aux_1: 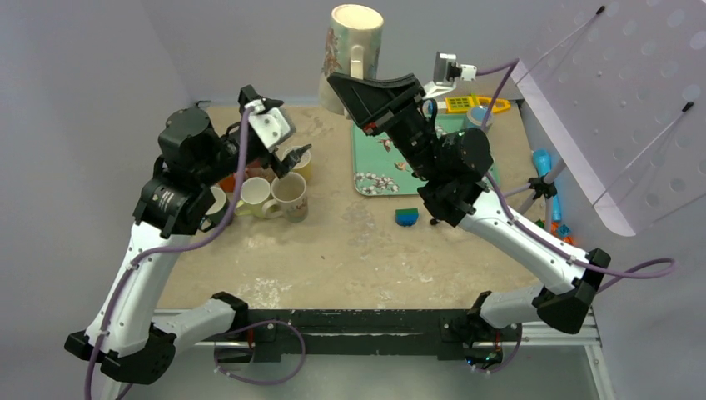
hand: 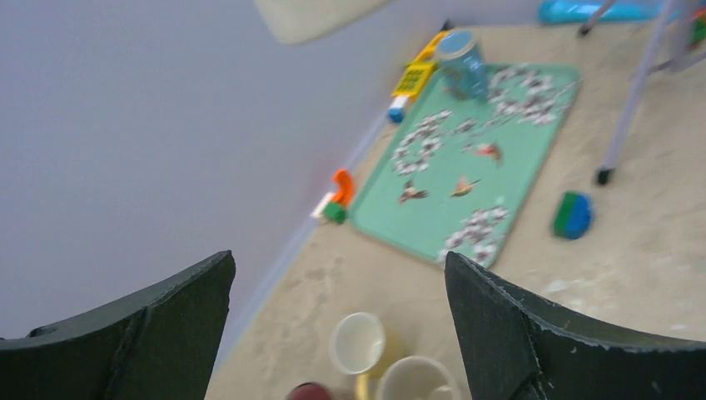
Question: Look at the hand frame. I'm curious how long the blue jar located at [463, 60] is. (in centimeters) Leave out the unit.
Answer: 13.3

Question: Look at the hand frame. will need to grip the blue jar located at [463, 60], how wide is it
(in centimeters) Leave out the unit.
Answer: 7.7

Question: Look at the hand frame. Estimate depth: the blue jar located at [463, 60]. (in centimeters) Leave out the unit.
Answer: 67.2

